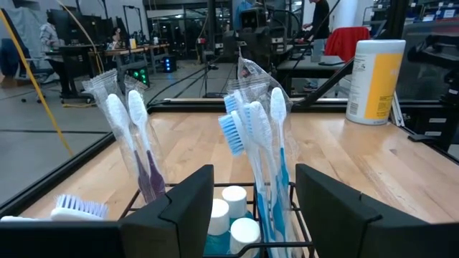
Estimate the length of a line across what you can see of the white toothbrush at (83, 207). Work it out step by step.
True size ≈ 2.9 cm
Endpoints: (55, 207), (107, 207)
Size in the image = 107 − 55 = 52 px
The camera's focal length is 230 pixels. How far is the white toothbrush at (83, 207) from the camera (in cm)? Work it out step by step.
Distance = focal length × true size ÷ size in the image = 230 × 2.9 ÷ 52 = 12.8 cm
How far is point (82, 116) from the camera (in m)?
3.431
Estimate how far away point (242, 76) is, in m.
0.188
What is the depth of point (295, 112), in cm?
72.8
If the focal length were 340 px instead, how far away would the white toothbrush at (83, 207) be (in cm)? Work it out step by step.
Distance = focal length × true size ÷ size in the image = 340 × 2.9 ÷ 52 = 19.0 cm
